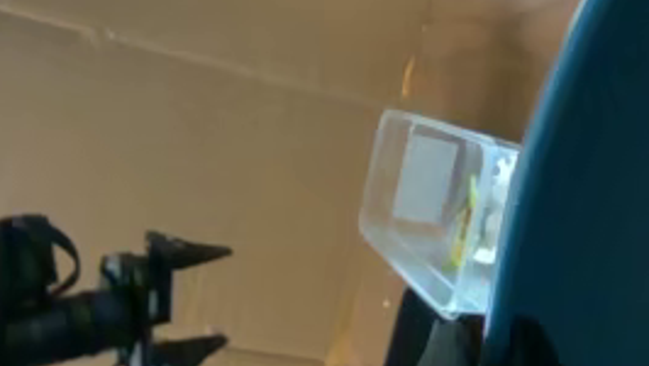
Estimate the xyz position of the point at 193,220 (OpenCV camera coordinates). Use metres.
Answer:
(-0.174, 0.049, 1.167)

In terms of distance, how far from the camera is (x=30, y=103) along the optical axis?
110.6 centimetres

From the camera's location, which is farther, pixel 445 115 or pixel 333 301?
pixel 333 301

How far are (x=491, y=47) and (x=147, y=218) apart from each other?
1.796ft

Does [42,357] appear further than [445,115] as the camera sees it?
No

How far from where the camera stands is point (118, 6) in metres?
1.100

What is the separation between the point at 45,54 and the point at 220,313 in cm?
42.4

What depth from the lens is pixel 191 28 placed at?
111.8cm

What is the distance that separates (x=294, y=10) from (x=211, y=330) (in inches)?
18.36

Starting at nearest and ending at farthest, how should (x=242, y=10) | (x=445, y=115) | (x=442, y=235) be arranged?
(x=442, y=235) < (x=445, y=115) < (x=242, y=10)

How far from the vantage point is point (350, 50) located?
1149mm

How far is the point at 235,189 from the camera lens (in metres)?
1.168

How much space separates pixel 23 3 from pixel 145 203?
11.93 inches

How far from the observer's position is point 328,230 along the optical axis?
1.199 meters

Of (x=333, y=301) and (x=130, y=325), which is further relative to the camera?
(x=333, y=301)

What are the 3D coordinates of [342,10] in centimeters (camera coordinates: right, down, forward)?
(2.8, -24.7, 113.5)

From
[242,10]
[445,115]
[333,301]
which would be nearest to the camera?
[445,115]

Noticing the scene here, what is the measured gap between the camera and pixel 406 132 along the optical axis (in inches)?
32.67

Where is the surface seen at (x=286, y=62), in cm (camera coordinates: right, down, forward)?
(-5.0, -17.3, 114.4)

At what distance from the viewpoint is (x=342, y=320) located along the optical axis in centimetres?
122.4

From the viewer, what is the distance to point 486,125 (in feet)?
2.749

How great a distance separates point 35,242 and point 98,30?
1.492ft

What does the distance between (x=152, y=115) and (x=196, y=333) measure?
0.310m
